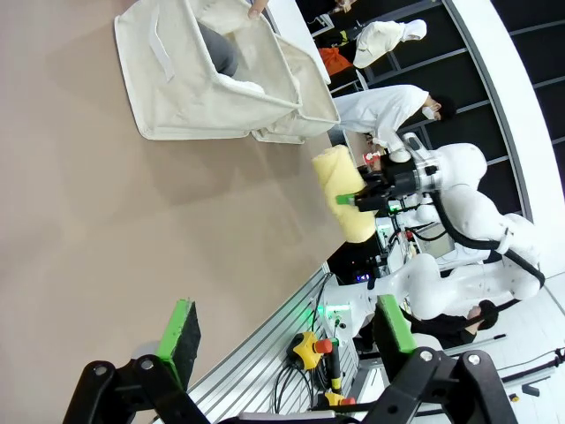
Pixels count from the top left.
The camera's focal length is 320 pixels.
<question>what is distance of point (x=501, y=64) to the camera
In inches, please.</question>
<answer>111.1 in</answer>
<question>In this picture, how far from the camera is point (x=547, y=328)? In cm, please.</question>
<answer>234.9 cm</answer>
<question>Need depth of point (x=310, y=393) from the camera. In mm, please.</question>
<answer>813 mm</answer>
